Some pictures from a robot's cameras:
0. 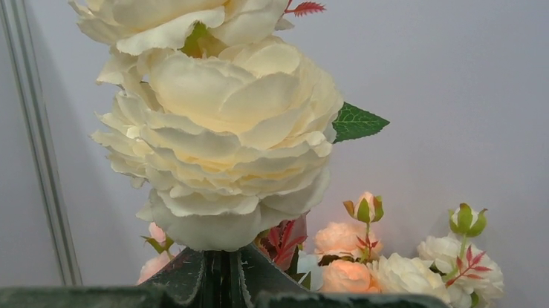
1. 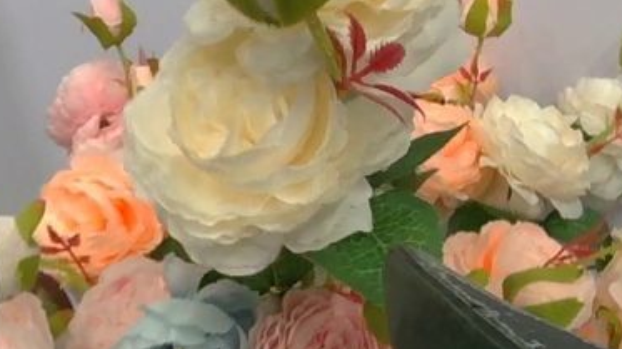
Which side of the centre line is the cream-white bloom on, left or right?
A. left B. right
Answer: B. right
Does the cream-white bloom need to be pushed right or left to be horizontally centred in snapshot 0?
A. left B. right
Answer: A. left
